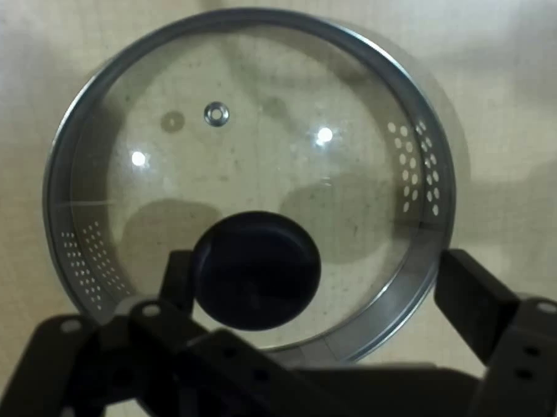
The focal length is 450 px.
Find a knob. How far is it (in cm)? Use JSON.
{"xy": [257, 272], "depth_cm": 17.9}
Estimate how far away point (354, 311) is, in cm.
28.4
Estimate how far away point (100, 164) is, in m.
0.248
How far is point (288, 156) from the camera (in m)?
0.247
